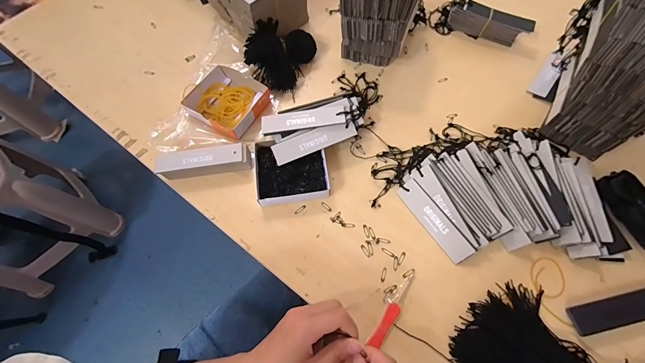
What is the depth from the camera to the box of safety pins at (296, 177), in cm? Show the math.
Edges: (255, 173), (328, 173)
Real size parallel to the image plane ~ 10.9 cm
Size in the image = 328 - 255 = 73 px
Focal length ~ 300 px
Depth = focal length * real size / size in the image = 300 * 10.9 / 73 = 44.8 cm
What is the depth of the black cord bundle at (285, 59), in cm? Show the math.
Edges: (303, 30), (270, 90)
Real size parallel to the image plane ~ 12.2 cm
Size in the image = sqrt((303 - 270)**2 + (90 - 30)**2) = 68 px
Depth = focal length * real size / size in the image = 300 * 12.2 / 68 = 53.8 cm
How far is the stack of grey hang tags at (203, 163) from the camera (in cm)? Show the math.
Edges: (154, 167), (250, 155)
Real size parallel to the image plane ~ 14.7 cm
Size in the image = sqrt((250 - 154)**2 + (167 - 155)**2) = 97 px
Depth = focal length * real size / size in the image = 300 * 14.7 / 97 = 45.5 cm
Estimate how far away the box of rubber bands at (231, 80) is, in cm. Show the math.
Edges: (199, 82), (256, 119)
Real size parallel to the image plane ~ 11.4 cm
Size in the image = sqrt((256 - 199)**2 + (119 - 82)**2) = 68 px
Depth = focal length * real size / size in the image = 300 * 11.4 / 68 = 50.3 cm
